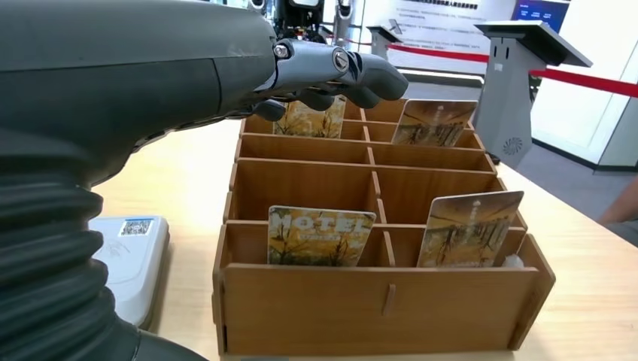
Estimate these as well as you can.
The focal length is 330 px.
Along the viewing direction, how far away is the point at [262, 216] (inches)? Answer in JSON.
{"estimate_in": 10.3}

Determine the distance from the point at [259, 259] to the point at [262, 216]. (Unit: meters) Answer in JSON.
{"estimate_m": 0.050}

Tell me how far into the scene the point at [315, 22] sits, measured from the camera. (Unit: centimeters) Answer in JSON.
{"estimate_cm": 232.7}

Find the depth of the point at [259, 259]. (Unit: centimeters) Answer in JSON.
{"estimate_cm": 21.9}

